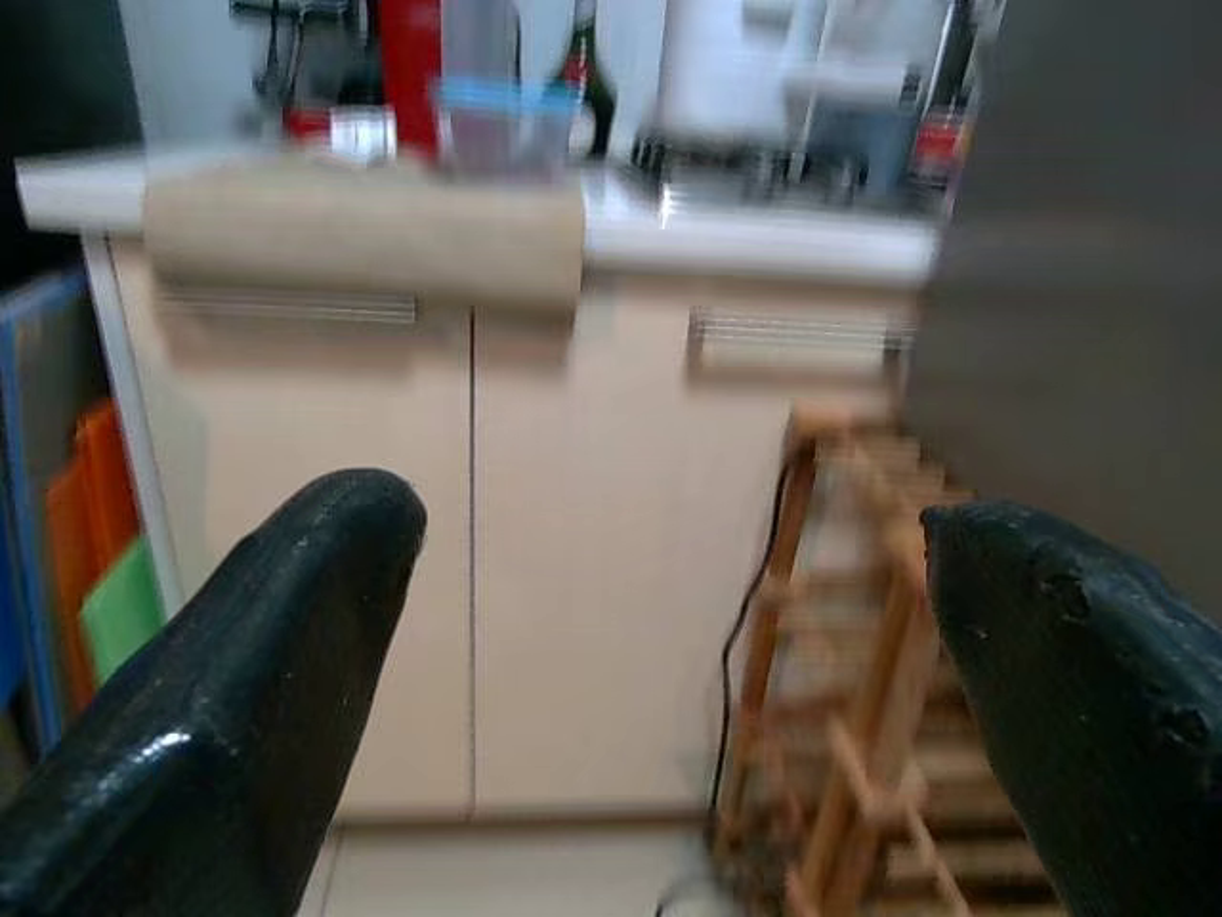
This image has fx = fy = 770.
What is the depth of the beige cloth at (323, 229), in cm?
58.5
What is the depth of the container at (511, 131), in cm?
69.2
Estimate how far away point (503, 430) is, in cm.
69.6
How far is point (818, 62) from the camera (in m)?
0.897
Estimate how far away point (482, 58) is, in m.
0.901
